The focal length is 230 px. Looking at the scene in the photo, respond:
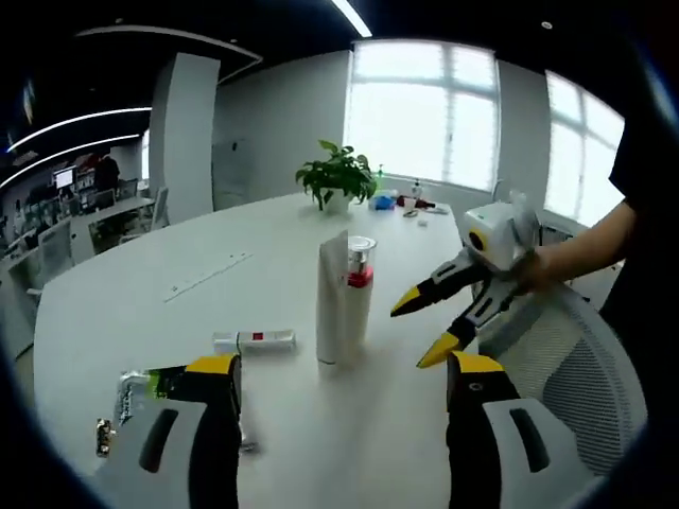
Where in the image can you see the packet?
[143,389]

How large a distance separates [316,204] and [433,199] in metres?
1.562

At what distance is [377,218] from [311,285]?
68.7 cm

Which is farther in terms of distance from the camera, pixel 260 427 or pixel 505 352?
pixel 505 352

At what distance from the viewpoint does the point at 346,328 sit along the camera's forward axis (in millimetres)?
277

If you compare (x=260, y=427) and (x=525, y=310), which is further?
(x=525, y=310)

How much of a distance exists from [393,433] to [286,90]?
342.6 centimetres

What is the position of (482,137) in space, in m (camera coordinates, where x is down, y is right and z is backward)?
(-1.285, 1.500, -1.879)

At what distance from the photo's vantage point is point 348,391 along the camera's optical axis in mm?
248

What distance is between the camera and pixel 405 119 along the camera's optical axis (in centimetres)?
214.0

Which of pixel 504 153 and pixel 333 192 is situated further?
pixel 504 153

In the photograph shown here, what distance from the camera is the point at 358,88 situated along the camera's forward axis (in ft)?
7.156

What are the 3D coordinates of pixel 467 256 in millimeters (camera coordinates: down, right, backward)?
(1, 150, -248)

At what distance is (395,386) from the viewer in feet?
0.841

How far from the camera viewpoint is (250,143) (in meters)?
2.880

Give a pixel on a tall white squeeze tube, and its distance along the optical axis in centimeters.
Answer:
[332,300], 21.4 centimeters

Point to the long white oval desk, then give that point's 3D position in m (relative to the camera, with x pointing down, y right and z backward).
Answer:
(159, 308), at (0.108, -0.376, -0.334)

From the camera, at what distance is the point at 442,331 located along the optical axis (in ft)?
1.181

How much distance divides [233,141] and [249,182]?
2.635ft

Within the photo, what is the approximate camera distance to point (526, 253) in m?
0.175
